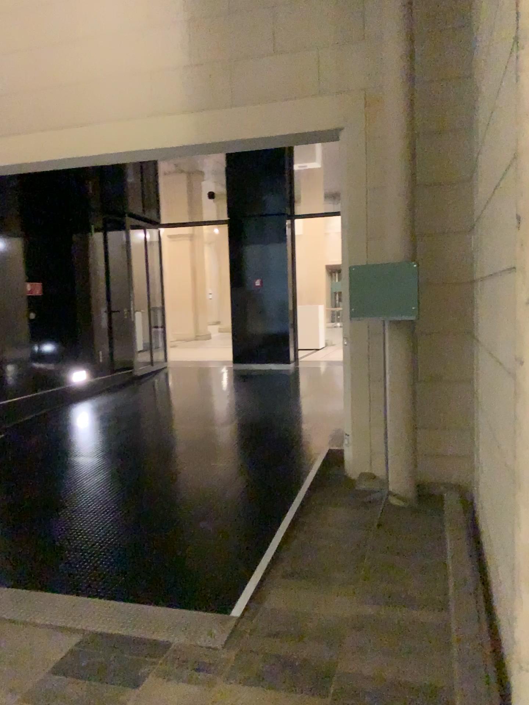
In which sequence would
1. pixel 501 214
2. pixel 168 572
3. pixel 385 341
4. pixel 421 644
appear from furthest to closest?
pixel 385 341 > pixel 168 572 > pixel 421 644 > pixel 501 214

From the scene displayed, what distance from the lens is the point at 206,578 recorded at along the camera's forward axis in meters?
3.27

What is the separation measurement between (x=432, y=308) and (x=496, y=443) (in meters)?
2.37

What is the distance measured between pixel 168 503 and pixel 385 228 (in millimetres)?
2543

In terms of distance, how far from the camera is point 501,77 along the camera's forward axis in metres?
2.40

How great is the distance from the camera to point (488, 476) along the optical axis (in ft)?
9.53

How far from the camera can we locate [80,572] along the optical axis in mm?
3324

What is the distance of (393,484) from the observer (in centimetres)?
449

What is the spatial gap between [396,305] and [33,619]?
2922mm

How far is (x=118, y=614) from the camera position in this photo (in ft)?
9.68

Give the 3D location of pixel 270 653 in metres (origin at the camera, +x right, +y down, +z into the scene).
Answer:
(0.02, 1.35, 2.62)

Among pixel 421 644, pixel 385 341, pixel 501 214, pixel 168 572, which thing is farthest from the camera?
pixel 385 341

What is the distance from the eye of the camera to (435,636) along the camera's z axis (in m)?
2.67

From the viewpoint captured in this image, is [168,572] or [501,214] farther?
[168,572]

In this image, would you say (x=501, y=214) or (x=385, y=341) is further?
(x=385, y=341)

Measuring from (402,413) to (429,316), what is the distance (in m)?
0.94

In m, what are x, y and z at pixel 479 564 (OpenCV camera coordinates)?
(1.16, 1.16, 3.18)

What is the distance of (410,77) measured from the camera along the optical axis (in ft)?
13.8

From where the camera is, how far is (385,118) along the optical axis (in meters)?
4.25

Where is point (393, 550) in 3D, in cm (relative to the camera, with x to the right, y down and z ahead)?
(79, 123, 361)

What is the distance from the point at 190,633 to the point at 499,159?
8.41 feet

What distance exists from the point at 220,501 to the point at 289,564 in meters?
0.94
